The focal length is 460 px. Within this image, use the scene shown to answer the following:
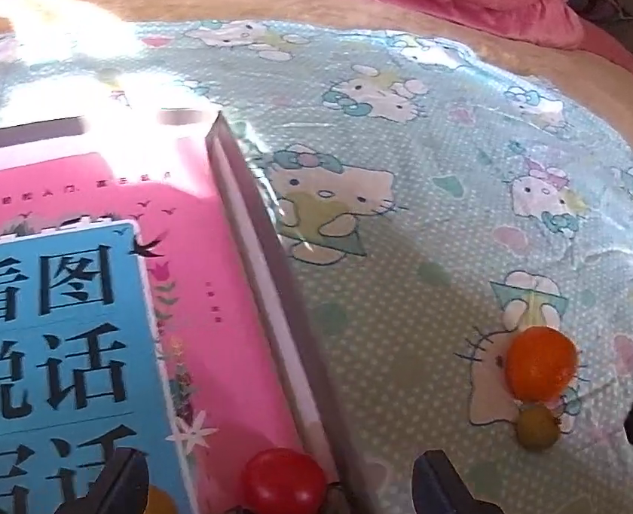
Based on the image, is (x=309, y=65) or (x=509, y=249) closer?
(x=509, y=249)

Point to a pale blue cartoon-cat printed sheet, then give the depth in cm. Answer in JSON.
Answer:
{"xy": [445, 135], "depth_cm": 39.4}

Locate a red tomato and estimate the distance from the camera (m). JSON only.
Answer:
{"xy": [283, 486], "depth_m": 0.140}

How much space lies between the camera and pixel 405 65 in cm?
48.4

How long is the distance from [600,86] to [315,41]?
698 mm

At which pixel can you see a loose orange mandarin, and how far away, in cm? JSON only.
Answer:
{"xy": [540, 362], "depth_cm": 21.7}

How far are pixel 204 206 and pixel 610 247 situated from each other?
33.1 cm

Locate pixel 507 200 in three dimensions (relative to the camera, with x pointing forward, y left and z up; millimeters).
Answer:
(348, -151, 49)

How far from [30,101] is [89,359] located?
0.239 metres

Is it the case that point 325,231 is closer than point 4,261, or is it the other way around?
point 4,261

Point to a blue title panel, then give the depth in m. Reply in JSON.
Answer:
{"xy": [44, 347], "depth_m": 0.169}

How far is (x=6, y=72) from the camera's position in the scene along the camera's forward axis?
0.315 metres

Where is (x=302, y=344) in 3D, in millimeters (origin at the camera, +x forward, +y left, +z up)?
(184, 6, -35)

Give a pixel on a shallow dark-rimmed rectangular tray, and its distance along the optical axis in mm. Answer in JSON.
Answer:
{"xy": [287, 301], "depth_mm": 194}

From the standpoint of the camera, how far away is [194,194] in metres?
0.248

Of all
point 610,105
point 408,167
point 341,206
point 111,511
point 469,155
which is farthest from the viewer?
point 610,105

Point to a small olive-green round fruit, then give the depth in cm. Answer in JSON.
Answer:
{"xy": [539, 426], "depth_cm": 20.0}

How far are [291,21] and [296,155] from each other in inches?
10.70

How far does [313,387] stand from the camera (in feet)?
0.572

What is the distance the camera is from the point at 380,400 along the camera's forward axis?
0.202 meters

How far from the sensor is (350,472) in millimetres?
151

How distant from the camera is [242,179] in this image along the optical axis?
23.4 centimetres

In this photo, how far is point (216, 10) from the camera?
47.4 cm
